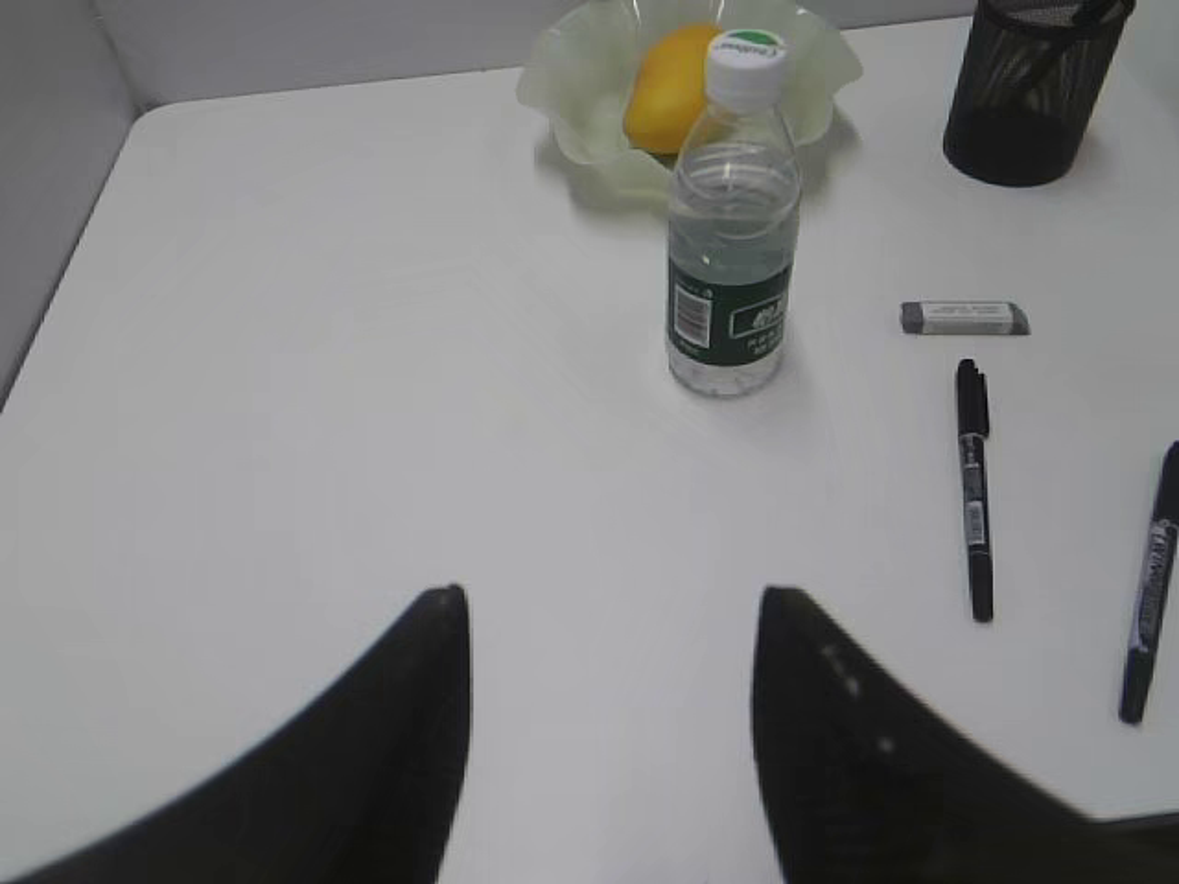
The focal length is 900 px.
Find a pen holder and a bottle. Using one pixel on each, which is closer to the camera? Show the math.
Pen holder: pixel (1038, 59), depth ≈ 49.1 cm
Bottle: pixel (739, 179), depth ≈ 36.6 cm
Compare the depths: 36.6 < 49.1
Closer: bottle
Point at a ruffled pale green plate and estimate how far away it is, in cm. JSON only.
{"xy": [583, 65], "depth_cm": 61.5}
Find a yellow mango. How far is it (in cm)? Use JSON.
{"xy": [665, 105], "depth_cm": 55.4}
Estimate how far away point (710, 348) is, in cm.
42.8
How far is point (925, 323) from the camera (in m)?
0.469
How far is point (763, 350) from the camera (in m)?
0.435
